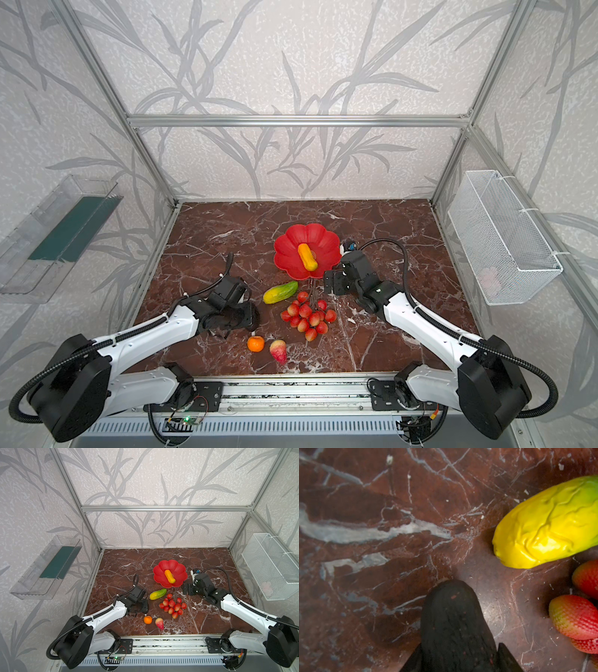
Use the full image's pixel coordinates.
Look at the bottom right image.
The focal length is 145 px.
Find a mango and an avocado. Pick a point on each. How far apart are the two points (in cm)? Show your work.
Mango: at (576, 516), depth ≈ 8.1 cm
Avocado: at (452, 619), depth ≈ 7.8 cm
Offset across the image ≈ 8.6 cm
Depth offset = 8.1 - 7.8 = 0.3 cm
Distance = √(offset across the image² + depth offset²) = √(8.6² + 0.3²) = 8.6 cm
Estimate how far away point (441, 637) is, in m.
0.076
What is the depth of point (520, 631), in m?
0.141
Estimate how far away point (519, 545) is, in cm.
8.7
